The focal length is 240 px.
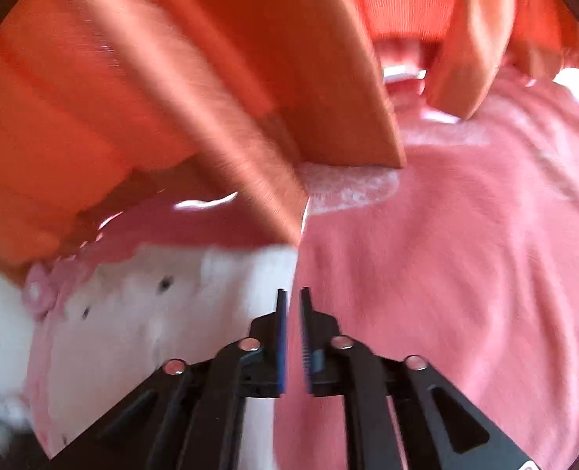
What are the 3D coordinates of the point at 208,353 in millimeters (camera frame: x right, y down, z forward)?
(-59, 86, 152)

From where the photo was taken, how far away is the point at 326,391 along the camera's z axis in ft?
0.216

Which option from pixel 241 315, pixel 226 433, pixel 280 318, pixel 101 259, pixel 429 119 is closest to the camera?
pixel 226 433

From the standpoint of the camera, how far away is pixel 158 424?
0.041m

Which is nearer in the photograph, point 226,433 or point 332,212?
point 226,433

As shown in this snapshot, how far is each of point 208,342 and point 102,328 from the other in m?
0.183

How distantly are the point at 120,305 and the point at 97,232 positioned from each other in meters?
0.309

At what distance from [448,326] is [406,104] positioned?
11.38 inches

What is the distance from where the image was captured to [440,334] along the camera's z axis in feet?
0.388

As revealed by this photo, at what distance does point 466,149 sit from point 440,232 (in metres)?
0.114

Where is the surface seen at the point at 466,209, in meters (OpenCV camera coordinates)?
(0.146, -0.021, 0.159)

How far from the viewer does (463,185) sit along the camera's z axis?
0.557 ft

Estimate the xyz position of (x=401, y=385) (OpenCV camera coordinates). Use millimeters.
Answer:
(36, 49, 60)

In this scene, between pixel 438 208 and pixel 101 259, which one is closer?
pixel 438 208

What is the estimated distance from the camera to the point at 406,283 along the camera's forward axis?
0.147m

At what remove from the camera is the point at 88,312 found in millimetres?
249

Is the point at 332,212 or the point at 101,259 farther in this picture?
the point at 101,259

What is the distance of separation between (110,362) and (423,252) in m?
0.310

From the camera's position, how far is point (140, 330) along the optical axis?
18.9 centimetres

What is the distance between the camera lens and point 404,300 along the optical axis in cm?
14.1

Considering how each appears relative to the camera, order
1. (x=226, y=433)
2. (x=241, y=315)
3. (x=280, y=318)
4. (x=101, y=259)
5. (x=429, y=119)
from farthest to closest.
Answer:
(x=101, y=259) → (x=429, y=119) → (x=241, y=315) → (x=280, y=318) → (x=226, y=433)

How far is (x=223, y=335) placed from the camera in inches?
6.23

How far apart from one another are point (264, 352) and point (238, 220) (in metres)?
0.173
